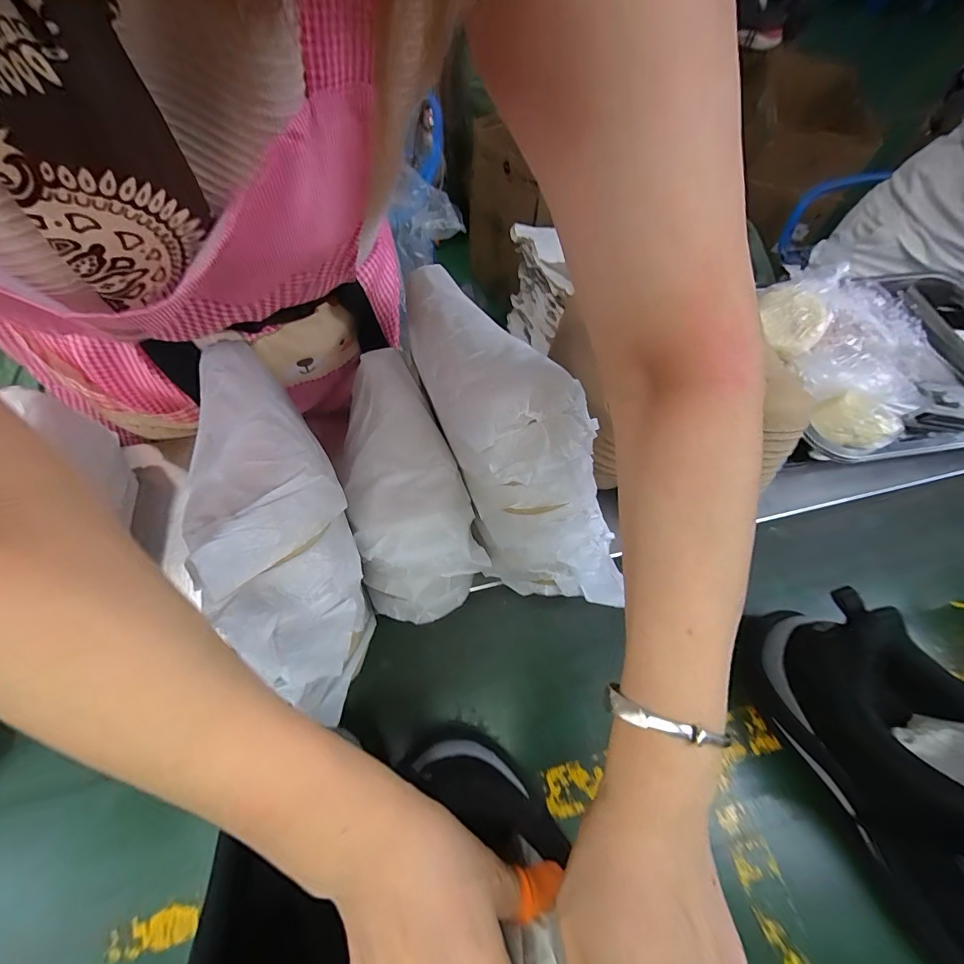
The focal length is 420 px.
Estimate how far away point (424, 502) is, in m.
0.325
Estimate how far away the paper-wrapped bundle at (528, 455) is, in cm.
32.3
